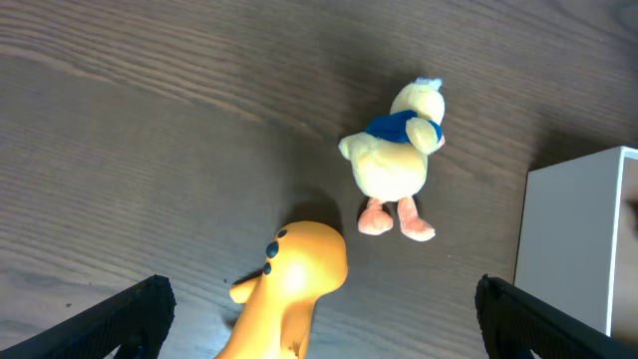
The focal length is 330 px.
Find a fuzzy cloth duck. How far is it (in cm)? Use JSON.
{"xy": [386, 151], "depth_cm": 26.3}
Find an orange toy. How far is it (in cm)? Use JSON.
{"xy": [304, 273], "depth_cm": 24.3}
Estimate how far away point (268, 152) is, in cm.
32.1
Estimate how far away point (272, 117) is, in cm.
32.8
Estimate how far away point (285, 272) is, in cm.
24.3
